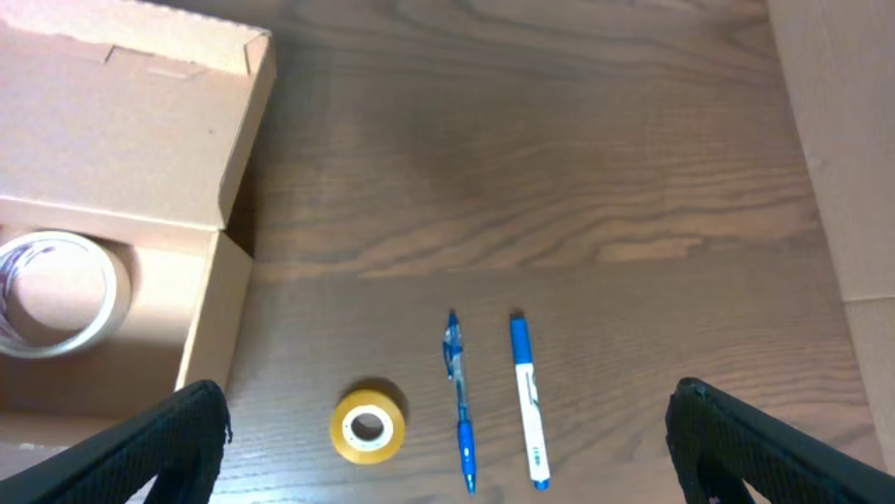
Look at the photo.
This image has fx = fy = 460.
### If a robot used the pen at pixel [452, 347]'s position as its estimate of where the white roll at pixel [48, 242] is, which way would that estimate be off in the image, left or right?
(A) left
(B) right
B

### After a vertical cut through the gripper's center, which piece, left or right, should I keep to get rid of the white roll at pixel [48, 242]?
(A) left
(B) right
B

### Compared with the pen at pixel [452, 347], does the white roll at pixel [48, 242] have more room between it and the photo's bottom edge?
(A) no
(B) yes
B

